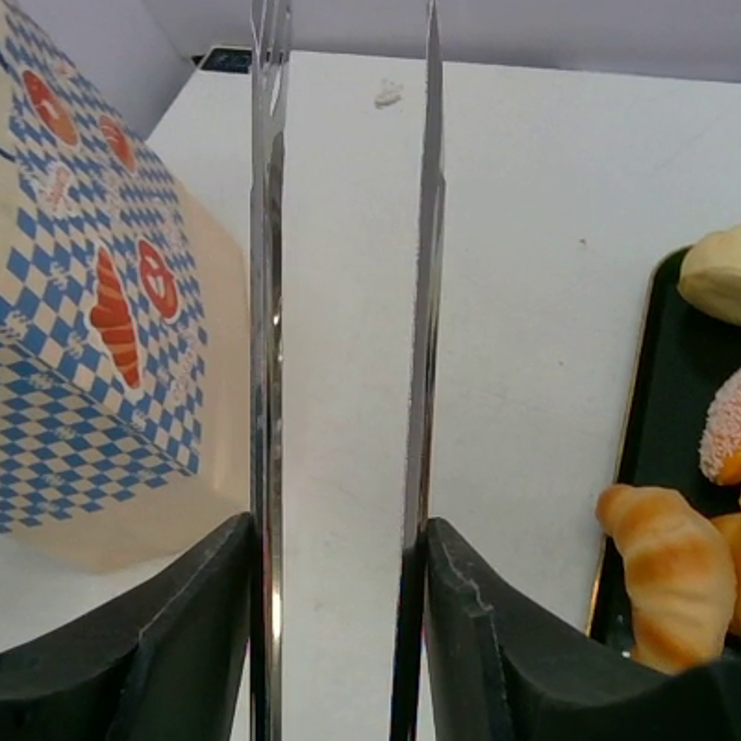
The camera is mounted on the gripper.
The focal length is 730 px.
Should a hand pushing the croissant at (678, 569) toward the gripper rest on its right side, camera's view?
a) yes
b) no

a)

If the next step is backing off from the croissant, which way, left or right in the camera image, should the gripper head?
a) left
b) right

a)

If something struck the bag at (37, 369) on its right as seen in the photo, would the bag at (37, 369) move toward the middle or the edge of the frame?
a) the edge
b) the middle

a)

